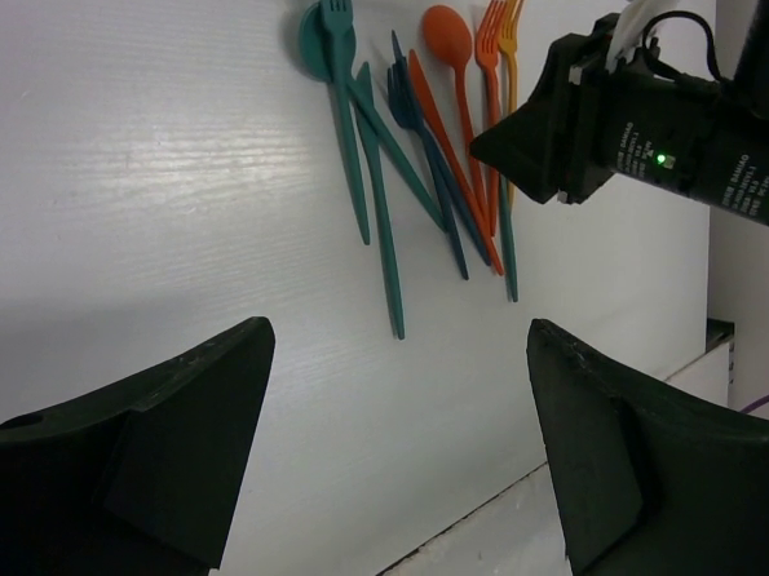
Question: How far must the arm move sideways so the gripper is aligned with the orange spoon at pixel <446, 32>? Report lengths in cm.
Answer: right: 2.7 centimeters

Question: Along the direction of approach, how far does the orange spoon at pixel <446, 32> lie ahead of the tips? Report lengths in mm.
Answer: about 272 millimeters

